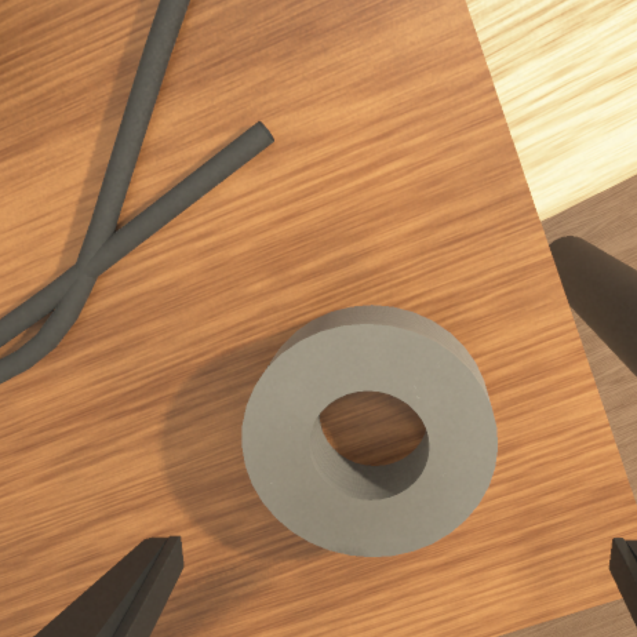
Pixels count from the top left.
lateral and vertical fingertip move to pixel (x=33, y=77): 94 millimeters left, 95 millimeters up
lateral gap from the jaws to the roll of tape @ (x=345, y=487): 14 millimeters left
fingertips to the roll of tape @ (x=345, y=487) along approach axis: 45 millimeters
pixel (x=33, y=77) distance from lens: 164 millimeters
